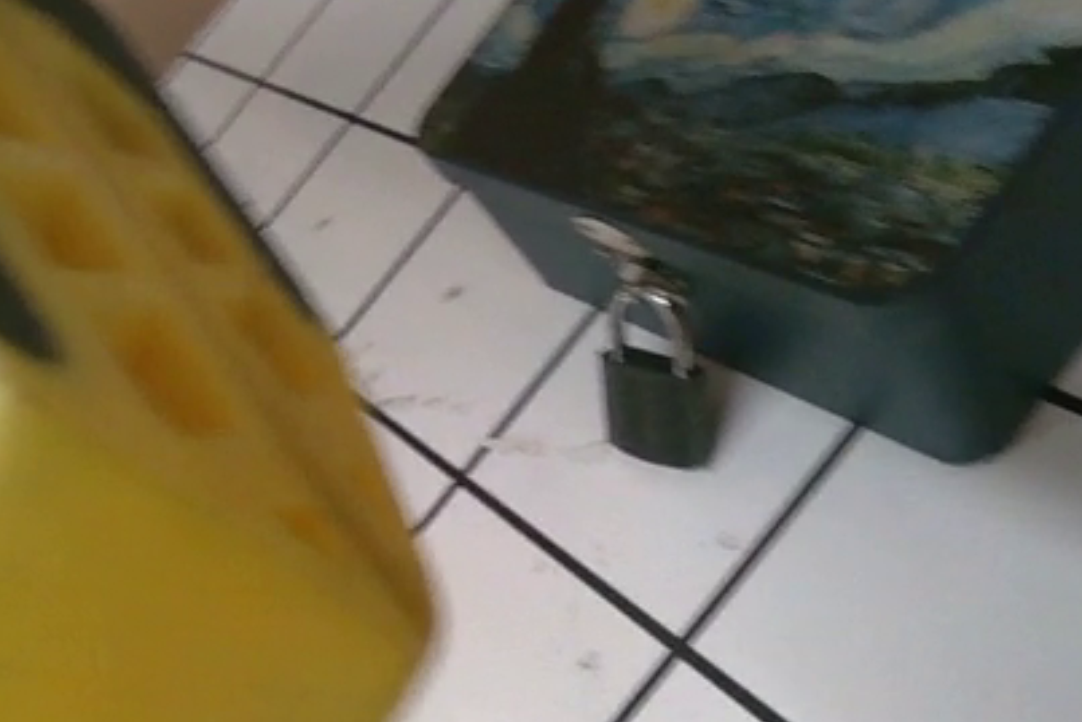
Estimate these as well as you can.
1. Please report the distance between the lens and the swirl-painted box. I need it in cm. Number only.
21.7
2. Tell me how wide the padlock is. I need it in cm. Number only.
2.7
3. What's the biggest dimension of the padlock (cm)? Number only.
5.0
